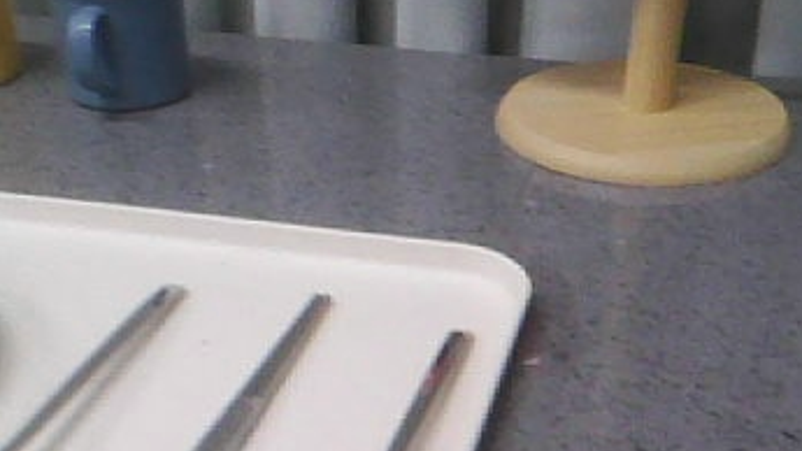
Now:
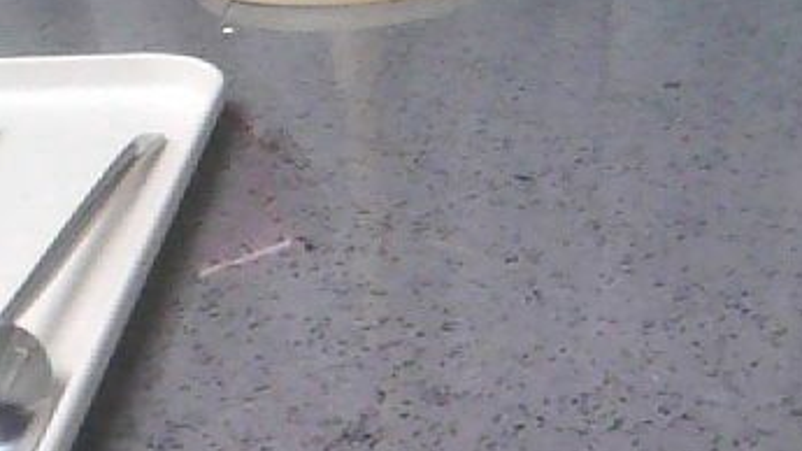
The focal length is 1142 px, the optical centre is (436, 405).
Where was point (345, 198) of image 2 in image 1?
[625, 432]
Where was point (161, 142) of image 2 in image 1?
[472, 346]
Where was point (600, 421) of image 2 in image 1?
out of view
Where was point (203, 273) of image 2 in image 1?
out of view
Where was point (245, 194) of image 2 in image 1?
[537, 410]
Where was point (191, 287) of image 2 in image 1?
out of view
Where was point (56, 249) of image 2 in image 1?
out of view
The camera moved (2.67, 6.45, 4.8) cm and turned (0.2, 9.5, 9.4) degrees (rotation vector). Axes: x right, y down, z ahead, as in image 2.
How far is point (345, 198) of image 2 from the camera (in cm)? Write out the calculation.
In image 1: (625, 432)
Lens distortion: small
Corrected for the turn = (625, 432) rotated by (-0.2, -9.5, -9.4) degrees = (437, 420)
Shift in y = 420 - 198 = 222 px
Pixels from centre = 420 - 405 = 15 px
Depth = (focal length × move down - pixels from centre × move ahead) / shift = (1142 × 6.45 - 15 × 4.8) / 222 = (7365.9 - 72) / 222 = 7293.9 / 222 = 32.9 cm
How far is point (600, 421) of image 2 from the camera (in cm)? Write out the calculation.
In image 1: out of view, so can't triangulate
Estimated depth ≈ 23.5 cm
